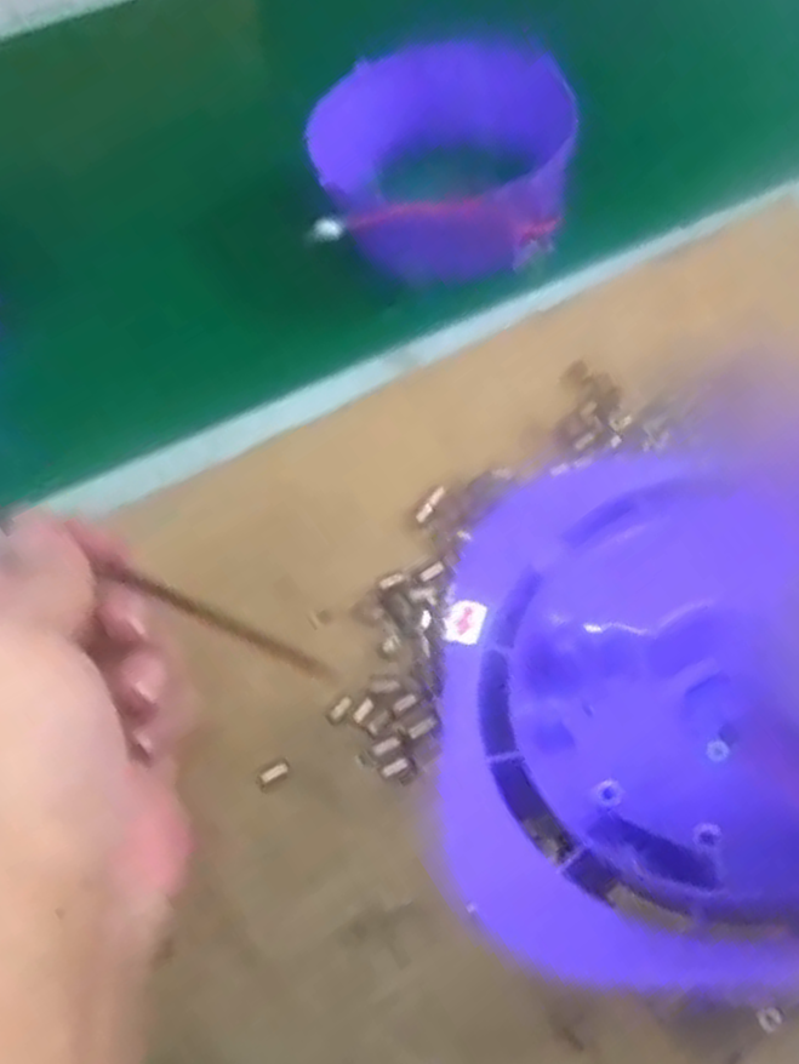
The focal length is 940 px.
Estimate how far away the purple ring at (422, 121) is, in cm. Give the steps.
Opposite edges: (304, 141), (577, 141)
Actual size: about 13.8 cm
Apparent size = 577 - 304 = 273 px
Depth = focal length * actual size / apparent size = 940 * 13.8 / 273 = 47.5 cm
